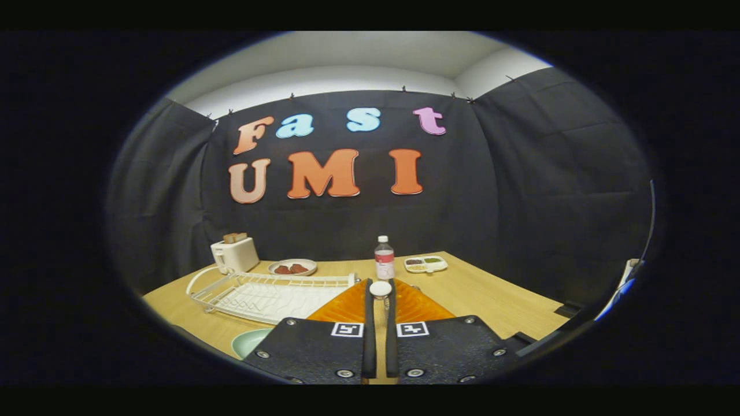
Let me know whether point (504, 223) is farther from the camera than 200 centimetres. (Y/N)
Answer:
N
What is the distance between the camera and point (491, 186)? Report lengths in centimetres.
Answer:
86.9 centimetres
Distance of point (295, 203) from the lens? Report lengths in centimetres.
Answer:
82.5 centimetres
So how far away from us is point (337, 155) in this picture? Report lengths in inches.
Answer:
32.5 inches
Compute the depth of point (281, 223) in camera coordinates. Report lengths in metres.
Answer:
0.825 metres
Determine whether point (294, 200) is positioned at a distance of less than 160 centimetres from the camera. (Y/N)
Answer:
Y
